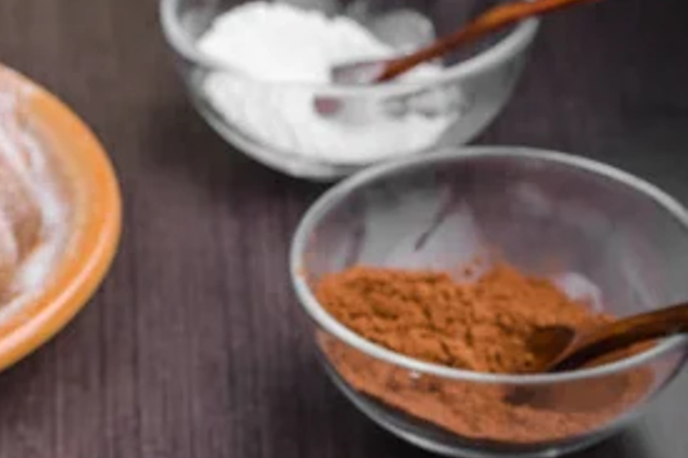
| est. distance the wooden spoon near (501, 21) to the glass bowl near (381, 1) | 12cm |
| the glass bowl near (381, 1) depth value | 114cm |
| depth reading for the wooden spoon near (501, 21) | 102cm |
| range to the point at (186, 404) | 93cm |
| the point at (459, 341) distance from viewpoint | 89cm |
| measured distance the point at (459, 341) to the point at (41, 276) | 15cm |
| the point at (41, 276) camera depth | 96cm |
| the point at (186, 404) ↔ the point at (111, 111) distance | 20cm |
